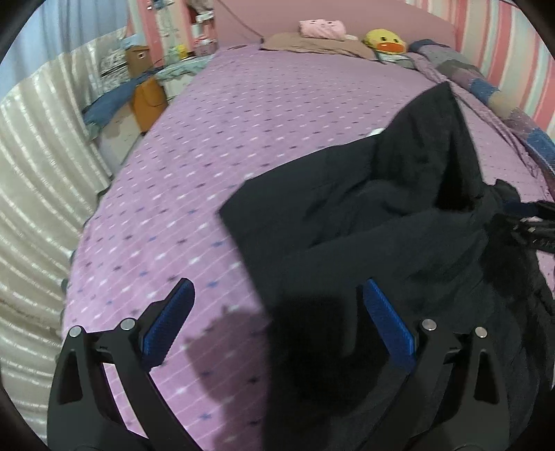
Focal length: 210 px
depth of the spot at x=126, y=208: 306 millimetres
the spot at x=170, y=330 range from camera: 77 millimetres
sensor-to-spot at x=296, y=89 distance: 545 millimetres
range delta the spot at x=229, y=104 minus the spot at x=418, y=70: -363 millimetres
